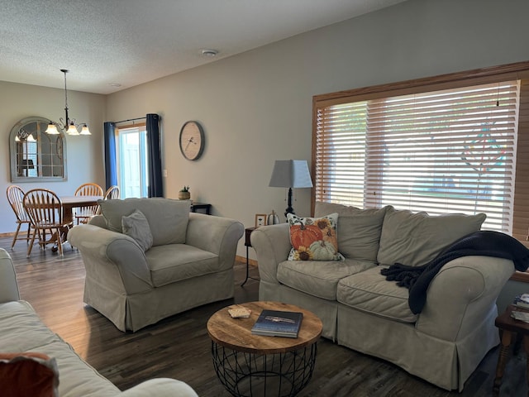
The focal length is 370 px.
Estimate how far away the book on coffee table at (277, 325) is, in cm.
184.1
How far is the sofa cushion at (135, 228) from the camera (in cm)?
303.9
